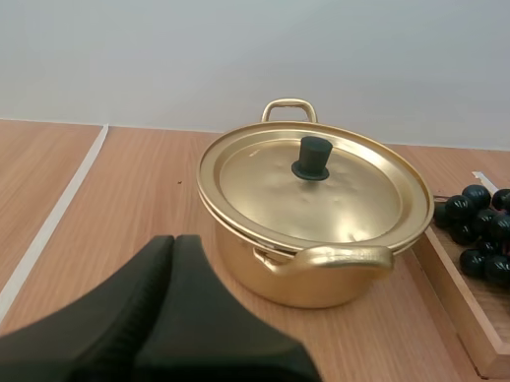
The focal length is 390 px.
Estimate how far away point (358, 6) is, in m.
0.417
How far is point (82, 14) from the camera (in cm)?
42.7
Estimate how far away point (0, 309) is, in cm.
25.9
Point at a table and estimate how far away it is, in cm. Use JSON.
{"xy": [20, 189], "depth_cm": 37.6}
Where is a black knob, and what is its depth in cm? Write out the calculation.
Position in the image: (313, 158)
Endpoints: (308, 179), (315, 136)
Span in pixels = sqrt((315 - 308)^2 + (179 - 136)^2) = 44 px
True span ≈ 3.2 cm
Depth = focal length * true span / span in pixels = 390 * 3.2 / 44 = 28.4 cm
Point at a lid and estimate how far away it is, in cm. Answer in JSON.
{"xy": [314, 191], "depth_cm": 27.1}
